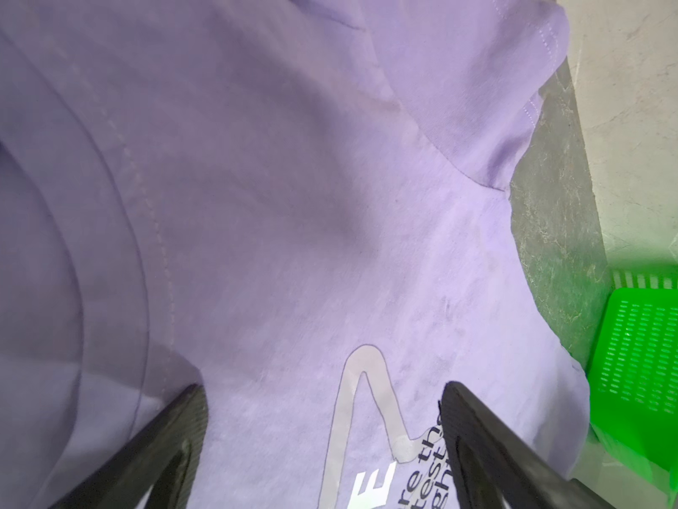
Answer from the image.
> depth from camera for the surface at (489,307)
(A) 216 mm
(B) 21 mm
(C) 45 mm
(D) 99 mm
A
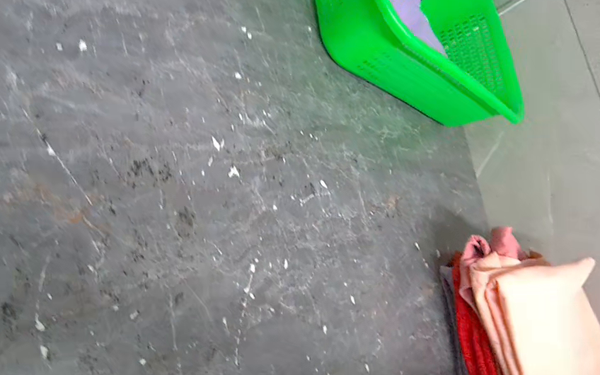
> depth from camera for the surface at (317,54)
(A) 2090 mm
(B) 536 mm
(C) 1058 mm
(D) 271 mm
B
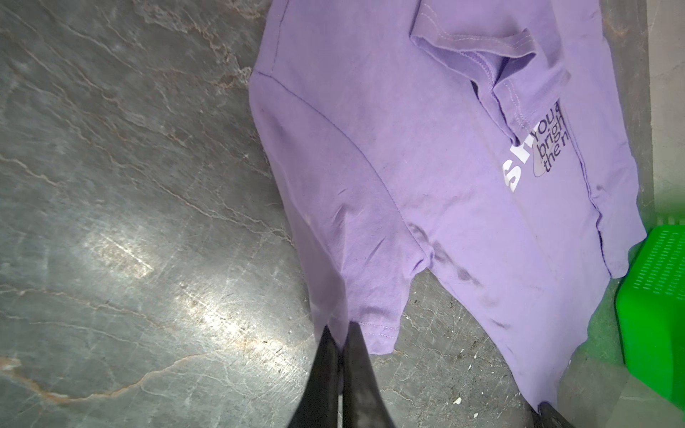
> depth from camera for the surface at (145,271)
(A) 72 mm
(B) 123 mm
B
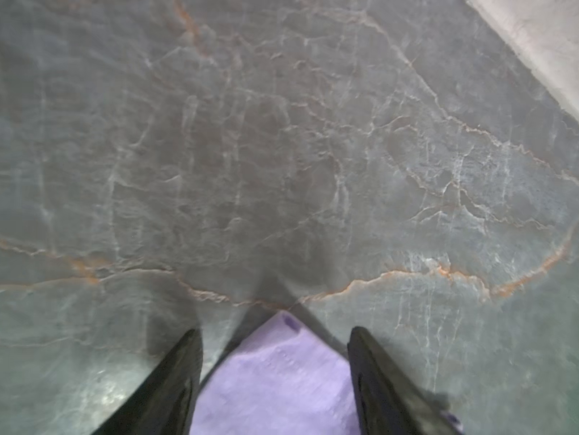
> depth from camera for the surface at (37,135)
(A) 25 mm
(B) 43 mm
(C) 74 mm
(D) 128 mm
C
